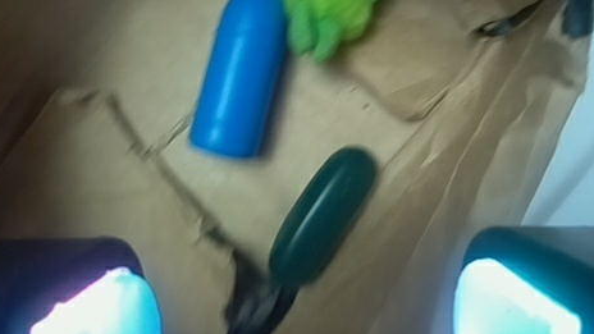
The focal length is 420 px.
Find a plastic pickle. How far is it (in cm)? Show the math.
Pixel: (323, 215)
Endpoints: (278, 287), (364, 150)
Size in the image = sqrt((364 - 278)^2 + (287 - 150)^2) = 162 px
True size ≈ 7.6 cm
Distance = focal length * true size / size in the image = 420 * 7.6 / 162 = 19.7 cm
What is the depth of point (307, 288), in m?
0.202
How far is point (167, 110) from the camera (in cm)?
21.9
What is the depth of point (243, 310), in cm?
19.9
